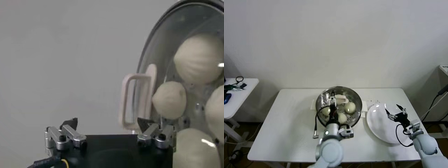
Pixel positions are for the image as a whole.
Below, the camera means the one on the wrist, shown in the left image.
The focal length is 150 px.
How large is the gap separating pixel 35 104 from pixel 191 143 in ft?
1.686

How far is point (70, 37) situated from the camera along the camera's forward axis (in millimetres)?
534

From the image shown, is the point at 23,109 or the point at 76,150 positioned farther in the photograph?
the point at 23,109

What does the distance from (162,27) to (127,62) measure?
0.280 meters

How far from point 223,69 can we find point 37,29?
541 millimetres

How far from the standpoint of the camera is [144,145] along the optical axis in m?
0.158

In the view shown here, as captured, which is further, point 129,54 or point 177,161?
point 129,54

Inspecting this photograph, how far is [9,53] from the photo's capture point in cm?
51.0

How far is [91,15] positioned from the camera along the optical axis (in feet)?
1.759

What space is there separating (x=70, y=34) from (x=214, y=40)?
0.442m

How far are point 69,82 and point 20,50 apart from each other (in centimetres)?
21.0

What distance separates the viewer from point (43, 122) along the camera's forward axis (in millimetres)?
552

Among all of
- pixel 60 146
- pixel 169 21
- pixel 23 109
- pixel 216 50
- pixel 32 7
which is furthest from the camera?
pixel 23 109

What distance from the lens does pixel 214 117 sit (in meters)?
0.170

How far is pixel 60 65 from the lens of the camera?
1.769ft

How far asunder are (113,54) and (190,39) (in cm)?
34.2

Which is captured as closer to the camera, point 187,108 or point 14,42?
point 187,108

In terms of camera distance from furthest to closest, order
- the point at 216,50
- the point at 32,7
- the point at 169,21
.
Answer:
the point at 32,7, the point at 169,21, the point at 216,50

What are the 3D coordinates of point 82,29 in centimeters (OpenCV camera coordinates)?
(-10.8, -19.6, 53.7)

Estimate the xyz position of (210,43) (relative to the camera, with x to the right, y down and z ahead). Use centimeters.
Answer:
(13.9, -5.7, 22.2)

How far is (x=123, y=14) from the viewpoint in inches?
21.72

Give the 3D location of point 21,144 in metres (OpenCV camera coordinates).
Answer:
(-0.350, 0.232, 0.548)

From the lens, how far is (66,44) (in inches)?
21.05
